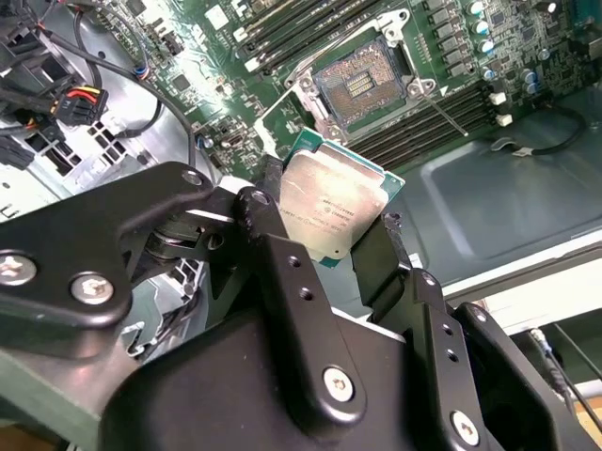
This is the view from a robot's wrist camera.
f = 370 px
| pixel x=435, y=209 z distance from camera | 28.4 cm |
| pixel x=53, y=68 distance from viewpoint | 23.4 cm |
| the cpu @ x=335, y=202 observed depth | 14.6 cm |
